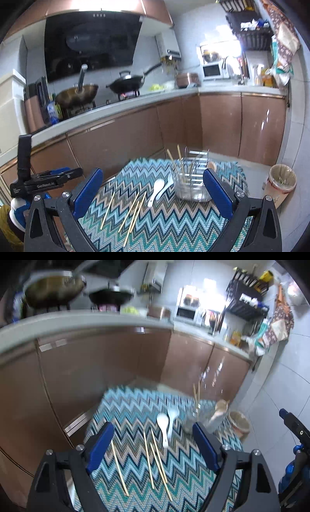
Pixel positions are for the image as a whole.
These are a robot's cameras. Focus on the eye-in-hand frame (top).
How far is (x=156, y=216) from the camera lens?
328 mm

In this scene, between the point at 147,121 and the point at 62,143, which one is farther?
the point at 147,121

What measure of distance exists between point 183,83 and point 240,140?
102.6cm

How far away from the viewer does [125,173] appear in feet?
1.924

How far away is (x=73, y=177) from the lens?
17.8cm

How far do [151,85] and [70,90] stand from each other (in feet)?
3.471

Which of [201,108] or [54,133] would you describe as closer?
[54,133]

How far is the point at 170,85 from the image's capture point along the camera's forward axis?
135.9 cm

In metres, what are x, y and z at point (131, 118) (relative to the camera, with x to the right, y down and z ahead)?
(-0.124, -0.093, 0.671)

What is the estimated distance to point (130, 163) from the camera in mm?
681

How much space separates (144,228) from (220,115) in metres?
1.111

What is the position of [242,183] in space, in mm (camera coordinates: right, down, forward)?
(346, 188, 336)

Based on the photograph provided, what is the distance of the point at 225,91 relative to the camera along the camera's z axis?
88.9 cm

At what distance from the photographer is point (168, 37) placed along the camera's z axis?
127.8cm

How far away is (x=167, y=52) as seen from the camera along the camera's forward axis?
1.316 meters

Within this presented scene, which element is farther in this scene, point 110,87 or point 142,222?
point 110,87

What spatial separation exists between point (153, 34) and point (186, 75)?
76.0 cm
